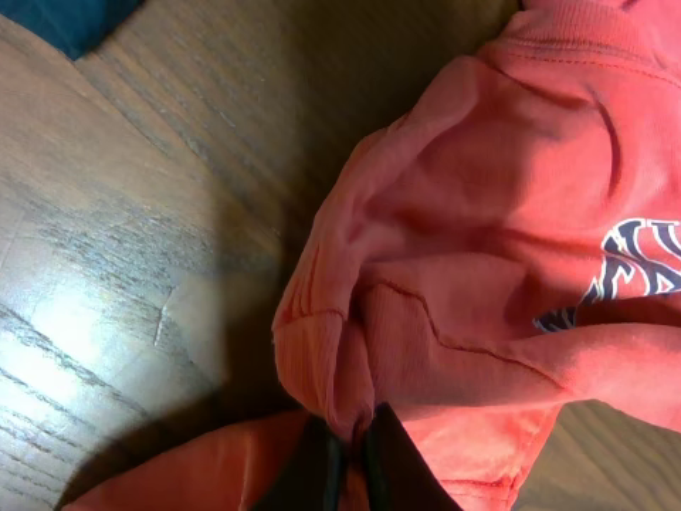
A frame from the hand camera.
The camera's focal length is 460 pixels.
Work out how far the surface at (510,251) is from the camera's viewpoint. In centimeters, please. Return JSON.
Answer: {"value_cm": 18.0}
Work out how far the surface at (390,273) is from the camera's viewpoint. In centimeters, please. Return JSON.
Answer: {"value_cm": 16.4}
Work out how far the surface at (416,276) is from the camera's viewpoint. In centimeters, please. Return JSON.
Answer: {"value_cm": 16.6}
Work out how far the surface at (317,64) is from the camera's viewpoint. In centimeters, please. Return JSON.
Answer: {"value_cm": 16.9}
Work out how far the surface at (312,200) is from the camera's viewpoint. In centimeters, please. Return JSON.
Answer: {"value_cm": 17.4}
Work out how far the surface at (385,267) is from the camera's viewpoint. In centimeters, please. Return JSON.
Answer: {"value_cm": 16.3}
